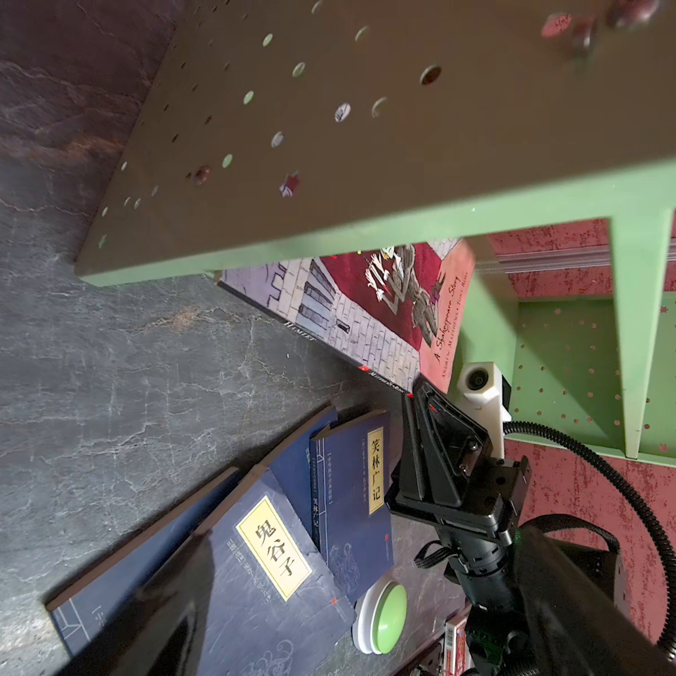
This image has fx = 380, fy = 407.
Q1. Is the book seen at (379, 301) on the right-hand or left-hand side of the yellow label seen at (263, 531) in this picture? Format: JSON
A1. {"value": "right"}

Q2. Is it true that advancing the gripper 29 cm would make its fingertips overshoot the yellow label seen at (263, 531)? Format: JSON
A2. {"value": true}

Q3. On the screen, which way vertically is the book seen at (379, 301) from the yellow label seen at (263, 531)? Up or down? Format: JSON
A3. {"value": "up"}

